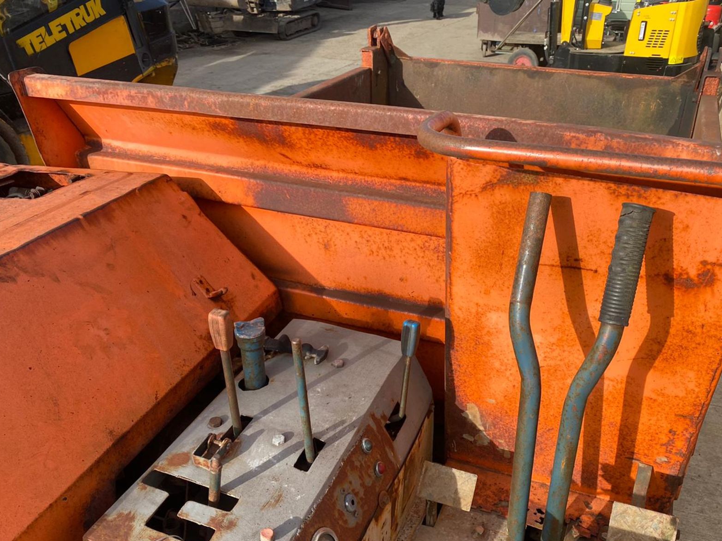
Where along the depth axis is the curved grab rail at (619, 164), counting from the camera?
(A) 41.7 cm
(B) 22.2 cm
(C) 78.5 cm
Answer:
C
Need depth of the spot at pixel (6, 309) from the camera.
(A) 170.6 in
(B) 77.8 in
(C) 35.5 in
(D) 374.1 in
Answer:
C
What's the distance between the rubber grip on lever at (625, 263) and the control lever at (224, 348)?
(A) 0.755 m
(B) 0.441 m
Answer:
B
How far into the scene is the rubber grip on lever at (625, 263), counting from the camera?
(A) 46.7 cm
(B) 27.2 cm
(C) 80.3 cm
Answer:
C
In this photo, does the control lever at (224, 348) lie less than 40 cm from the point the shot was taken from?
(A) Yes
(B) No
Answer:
B
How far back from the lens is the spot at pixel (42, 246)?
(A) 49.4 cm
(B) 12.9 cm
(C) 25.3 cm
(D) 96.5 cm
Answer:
D
